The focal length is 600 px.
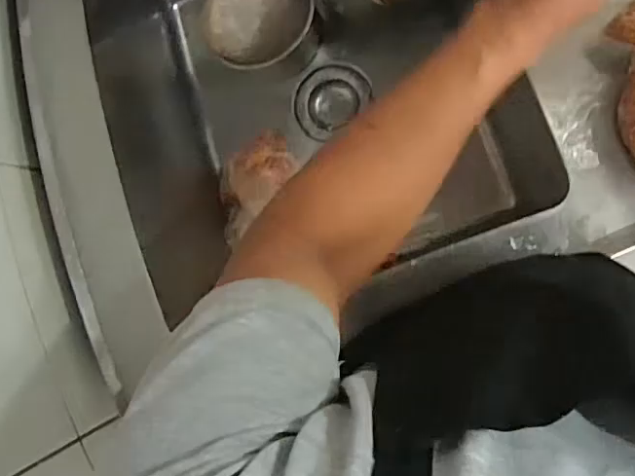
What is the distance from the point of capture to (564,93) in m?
0.500

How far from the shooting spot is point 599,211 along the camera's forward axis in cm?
49.4

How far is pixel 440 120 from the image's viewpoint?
37.7 centimetres

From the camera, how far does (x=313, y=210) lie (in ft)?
1.182

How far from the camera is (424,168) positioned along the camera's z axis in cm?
38.4

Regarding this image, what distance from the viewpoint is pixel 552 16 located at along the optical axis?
35.8 cm

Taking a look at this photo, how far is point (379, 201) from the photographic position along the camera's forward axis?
37.6 cm
